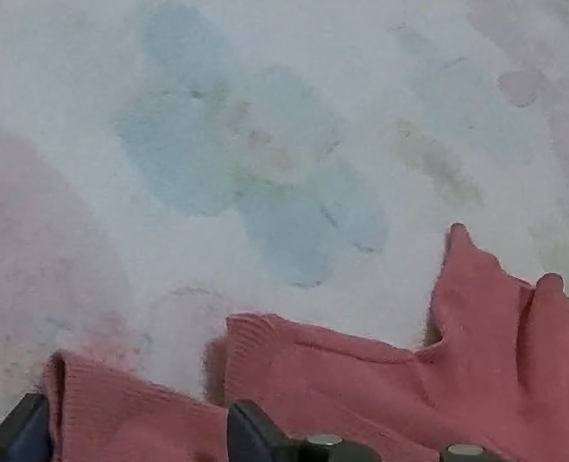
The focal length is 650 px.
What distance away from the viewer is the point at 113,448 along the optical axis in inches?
5.89

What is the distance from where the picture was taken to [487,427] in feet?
0.953

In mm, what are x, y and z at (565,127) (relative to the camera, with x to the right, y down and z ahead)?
(327, -118, 684)

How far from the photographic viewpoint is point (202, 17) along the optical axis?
34.0cm

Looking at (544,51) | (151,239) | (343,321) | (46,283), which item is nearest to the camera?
(46,283)

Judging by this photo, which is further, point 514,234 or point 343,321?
point 514,234

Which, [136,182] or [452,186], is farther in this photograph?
[452,186]

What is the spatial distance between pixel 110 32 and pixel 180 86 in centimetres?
4.2

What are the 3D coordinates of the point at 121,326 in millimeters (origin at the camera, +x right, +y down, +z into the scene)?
(-49, 29, 191)

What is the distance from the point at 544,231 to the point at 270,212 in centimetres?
28.6

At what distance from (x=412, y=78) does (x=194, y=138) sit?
0.245 meters

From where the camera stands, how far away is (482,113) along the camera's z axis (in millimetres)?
527

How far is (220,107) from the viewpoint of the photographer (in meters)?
0.305

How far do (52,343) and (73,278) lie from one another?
0.024 meters

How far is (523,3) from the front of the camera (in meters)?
0.915

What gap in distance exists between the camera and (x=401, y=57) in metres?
0.480

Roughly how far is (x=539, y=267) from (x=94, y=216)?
1.116 ft

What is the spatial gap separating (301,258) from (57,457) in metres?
0.164

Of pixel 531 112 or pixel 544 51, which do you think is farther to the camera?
pixel 544 51

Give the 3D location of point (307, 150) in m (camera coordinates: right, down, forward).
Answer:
(0.013, -0.041, 0.333)

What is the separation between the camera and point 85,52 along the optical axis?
26.7 centimetres

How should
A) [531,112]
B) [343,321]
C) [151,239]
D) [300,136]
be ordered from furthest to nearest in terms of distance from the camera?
[531,112], [300,136], [343,321], [151,239]

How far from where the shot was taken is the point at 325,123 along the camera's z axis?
14.12 inches
